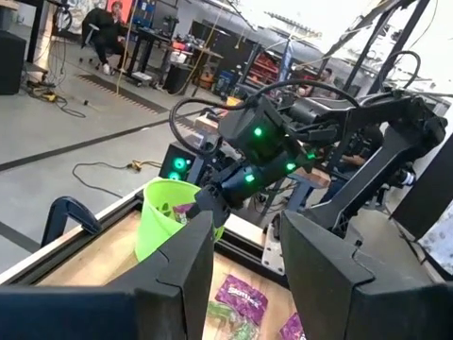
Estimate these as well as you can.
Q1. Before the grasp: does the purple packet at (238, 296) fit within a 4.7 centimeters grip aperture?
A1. nope

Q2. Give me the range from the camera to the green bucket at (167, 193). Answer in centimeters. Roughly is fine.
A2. about 56 centimeters

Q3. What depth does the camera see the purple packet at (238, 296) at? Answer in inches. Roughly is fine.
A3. about 21 inches

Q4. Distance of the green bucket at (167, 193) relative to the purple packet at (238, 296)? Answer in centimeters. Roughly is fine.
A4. about 22 centimeters

